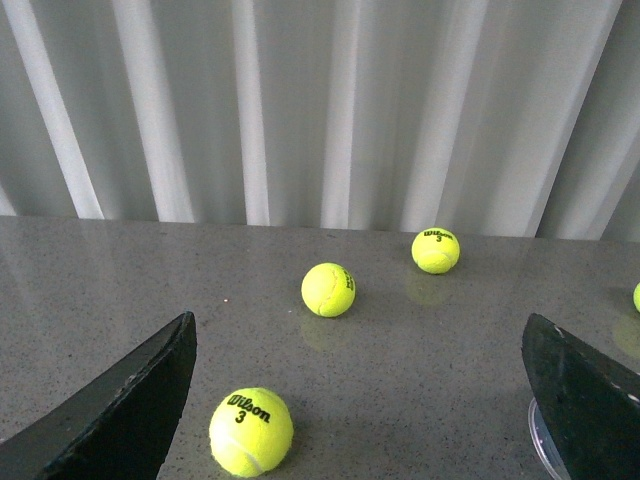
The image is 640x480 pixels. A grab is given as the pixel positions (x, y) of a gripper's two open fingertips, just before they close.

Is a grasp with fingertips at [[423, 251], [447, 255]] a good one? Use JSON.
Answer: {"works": false, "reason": "too_narrow"}

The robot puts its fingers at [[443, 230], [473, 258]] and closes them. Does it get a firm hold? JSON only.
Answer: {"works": false, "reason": "misses"}

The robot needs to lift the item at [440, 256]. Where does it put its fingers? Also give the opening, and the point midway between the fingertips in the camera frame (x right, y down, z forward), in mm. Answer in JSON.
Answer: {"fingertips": [[405, 247], [465, 260]], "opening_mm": 90, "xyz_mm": [174, 12, 601]}

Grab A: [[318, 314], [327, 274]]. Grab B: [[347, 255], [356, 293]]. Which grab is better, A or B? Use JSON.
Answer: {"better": "A", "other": "finger_hits_object"}

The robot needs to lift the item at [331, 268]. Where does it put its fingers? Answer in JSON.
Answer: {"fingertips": [[293, 293], [362, 294]]}

